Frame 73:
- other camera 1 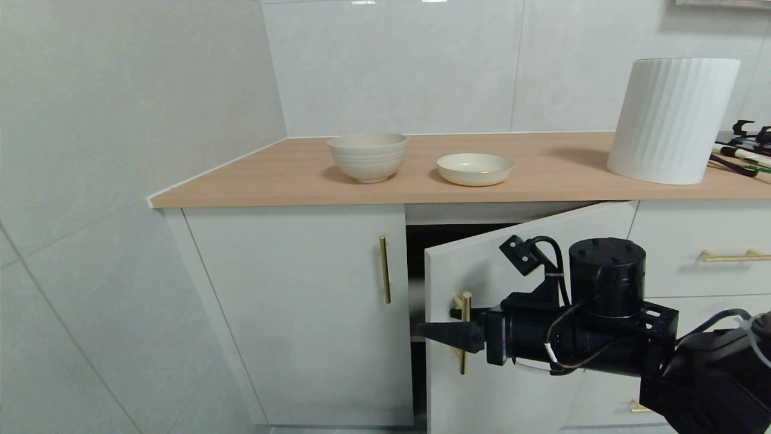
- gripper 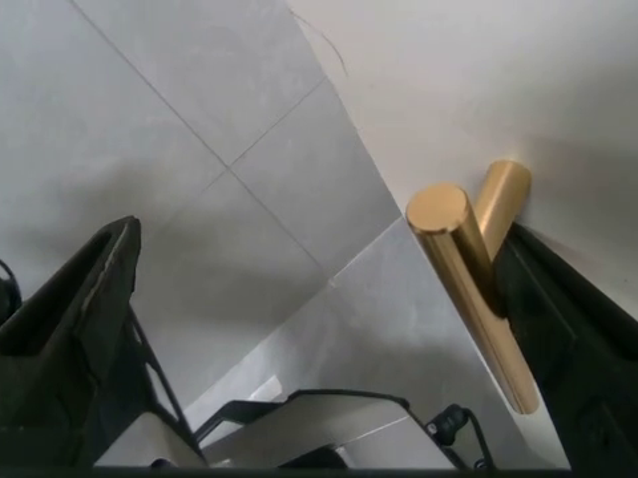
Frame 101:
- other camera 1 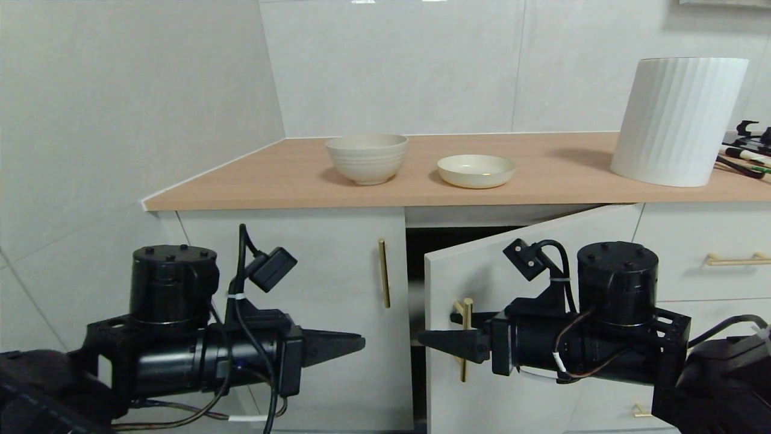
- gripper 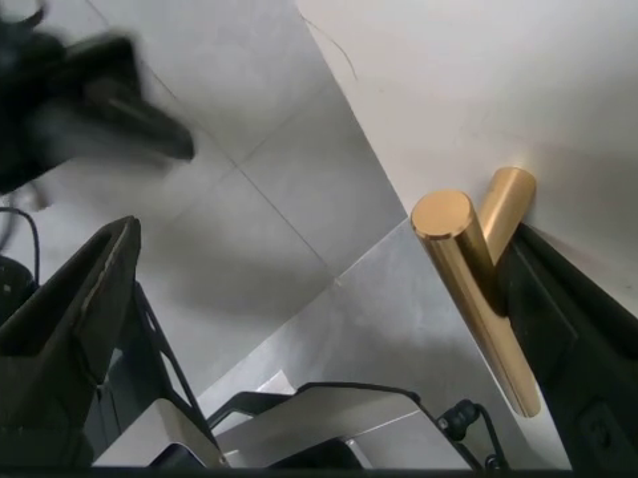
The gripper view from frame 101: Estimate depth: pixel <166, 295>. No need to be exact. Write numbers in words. Seventy-five centimetres
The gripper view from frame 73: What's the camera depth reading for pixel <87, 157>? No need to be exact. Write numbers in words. Fifty-five centimetres
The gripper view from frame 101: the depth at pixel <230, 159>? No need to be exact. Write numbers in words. Sixty-four centimetres
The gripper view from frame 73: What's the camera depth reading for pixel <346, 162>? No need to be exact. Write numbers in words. Seventy-five centimetres
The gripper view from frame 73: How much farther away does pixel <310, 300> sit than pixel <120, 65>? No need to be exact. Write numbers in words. Forty-one centimetres
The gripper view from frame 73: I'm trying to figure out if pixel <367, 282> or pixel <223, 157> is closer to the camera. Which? Pixel <223, 157>
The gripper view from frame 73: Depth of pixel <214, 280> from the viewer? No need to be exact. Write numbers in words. Seventy-seven centimetres
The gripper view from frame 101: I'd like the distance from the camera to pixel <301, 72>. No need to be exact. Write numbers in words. Sixty-one centimetres
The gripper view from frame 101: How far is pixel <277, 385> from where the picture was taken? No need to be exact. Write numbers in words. Ninety centimetres
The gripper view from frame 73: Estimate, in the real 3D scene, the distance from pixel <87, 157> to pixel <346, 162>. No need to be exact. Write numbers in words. Forty-one centimetres
